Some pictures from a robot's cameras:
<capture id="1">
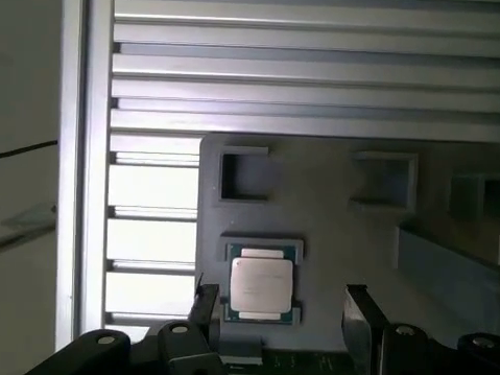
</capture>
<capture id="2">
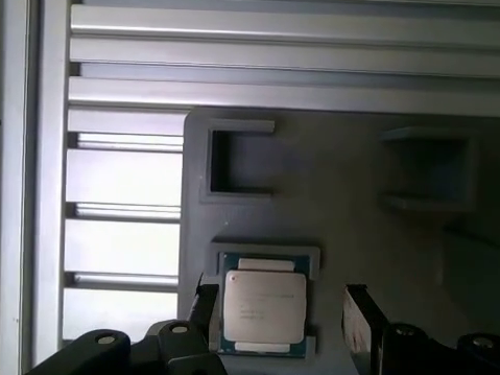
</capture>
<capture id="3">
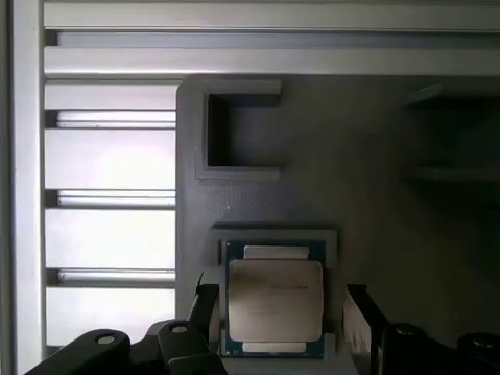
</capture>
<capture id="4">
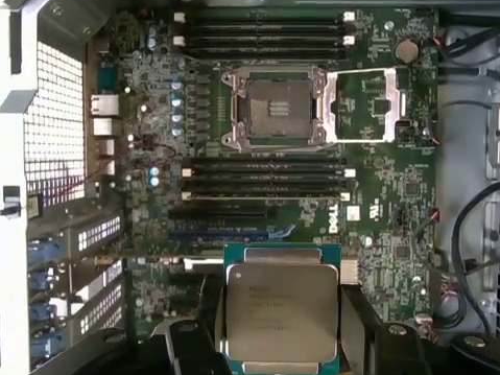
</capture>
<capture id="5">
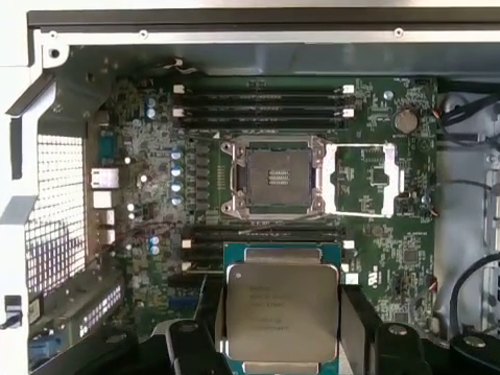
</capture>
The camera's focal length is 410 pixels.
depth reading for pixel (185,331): 11 centimetres
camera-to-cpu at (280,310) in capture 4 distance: 16 centimetres
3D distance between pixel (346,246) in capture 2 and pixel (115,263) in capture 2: 13 centimetres
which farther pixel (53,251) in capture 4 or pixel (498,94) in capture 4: pixel (498,94) in capture 4
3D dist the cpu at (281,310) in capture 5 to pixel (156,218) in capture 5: 24 centimetres
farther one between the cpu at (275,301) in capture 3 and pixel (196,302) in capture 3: the cpu at (275,301) in capture 3
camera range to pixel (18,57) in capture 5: 22 centimetres
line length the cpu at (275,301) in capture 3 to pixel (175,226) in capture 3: 6 centimetres
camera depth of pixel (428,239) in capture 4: 38 centimetres
